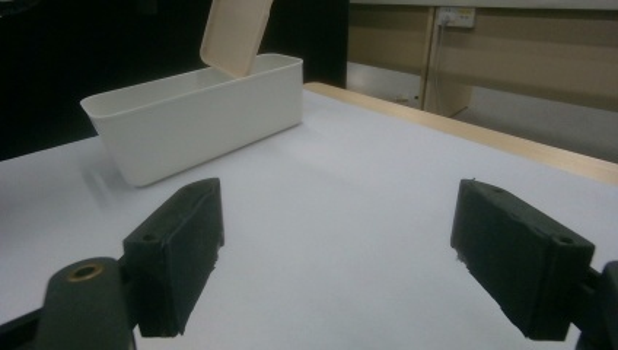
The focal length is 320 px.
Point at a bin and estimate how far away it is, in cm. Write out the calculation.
Location: (197, 115)
Endpoints: (104, 144), (302, 94)
Size in pixels = √((302 - 104)² + (144 - 94)²) = 204 px
Physical size ≈ 25.9 cm
Depth = focal length · physical size / size in pixels = 320 · 25.9 / 204 = 40.6 cm
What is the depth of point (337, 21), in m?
1.325
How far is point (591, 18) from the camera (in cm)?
112.9
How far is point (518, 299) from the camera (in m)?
0.073
